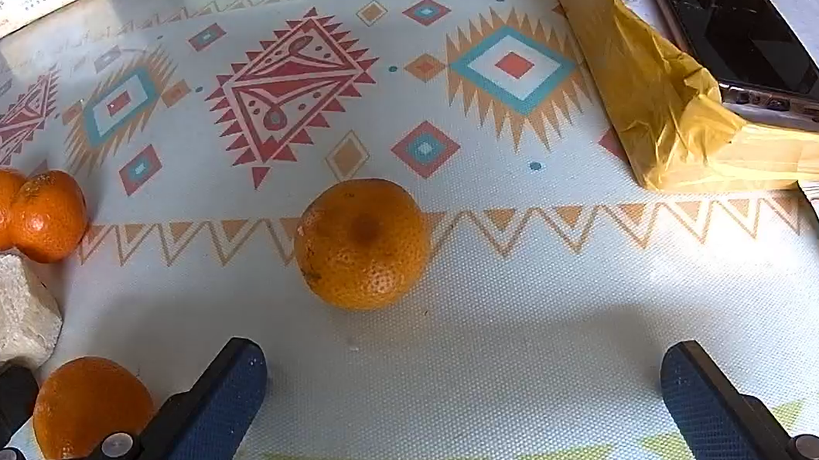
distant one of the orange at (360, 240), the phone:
the phone
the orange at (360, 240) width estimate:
3.1 cm
